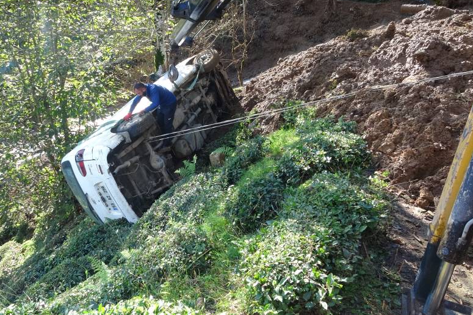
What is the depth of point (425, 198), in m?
4.191
